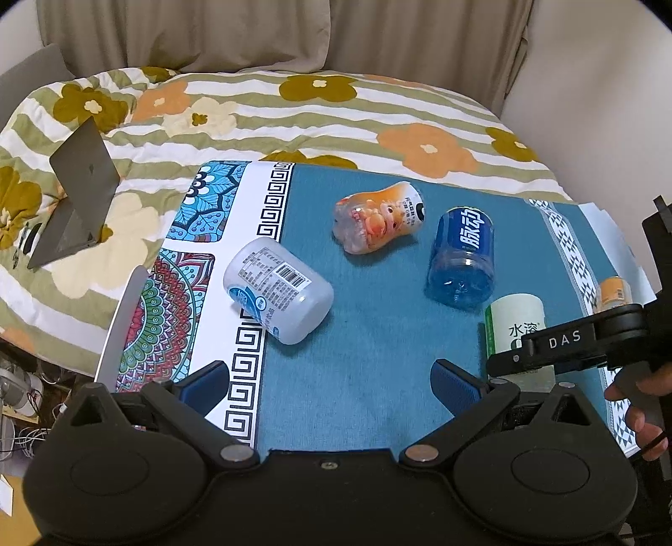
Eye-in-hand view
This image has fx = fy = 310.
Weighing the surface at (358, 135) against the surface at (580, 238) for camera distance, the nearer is the surface at (580, 238).
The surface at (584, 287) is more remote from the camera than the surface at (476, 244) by 0.074 metres.
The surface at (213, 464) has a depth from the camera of 0.057 metres.
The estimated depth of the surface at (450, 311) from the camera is 0.296 metres.
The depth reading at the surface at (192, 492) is 0.046 metres.
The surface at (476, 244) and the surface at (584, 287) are 0.244 metres apart.
